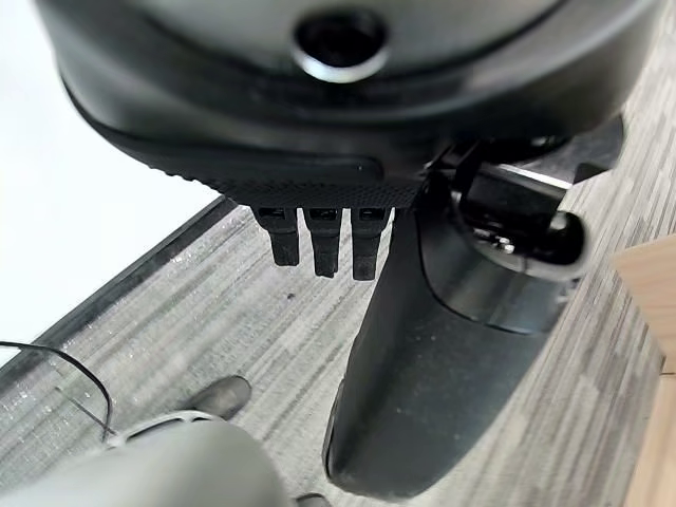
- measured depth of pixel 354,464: 0.090 m
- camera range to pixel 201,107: 0.046 m
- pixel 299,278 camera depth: 0.641 m
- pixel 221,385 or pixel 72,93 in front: Pixel 72,93
